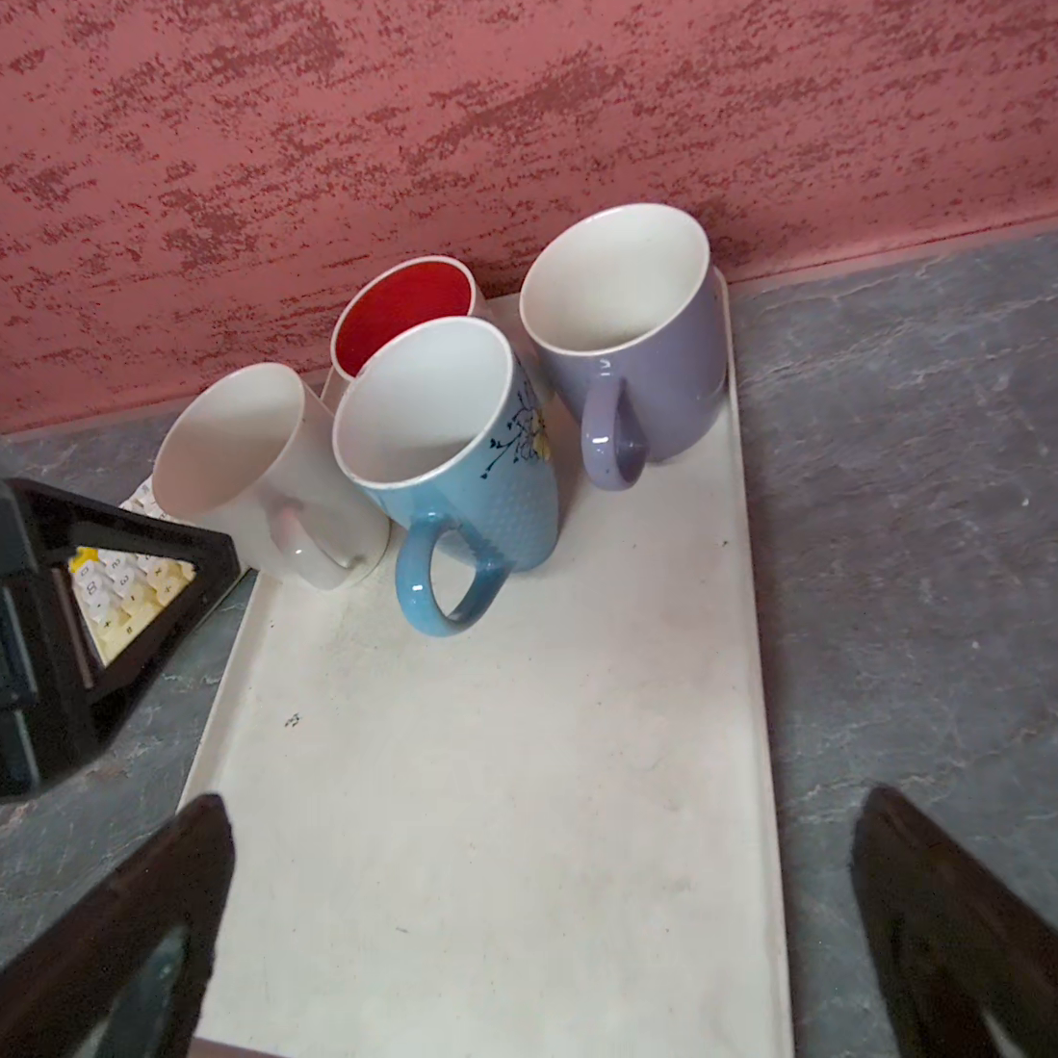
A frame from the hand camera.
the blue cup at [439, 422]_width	2.8 inches
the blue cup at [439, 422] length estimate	4.5 inches
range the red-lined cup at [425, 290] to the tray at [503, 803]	9.7 inches
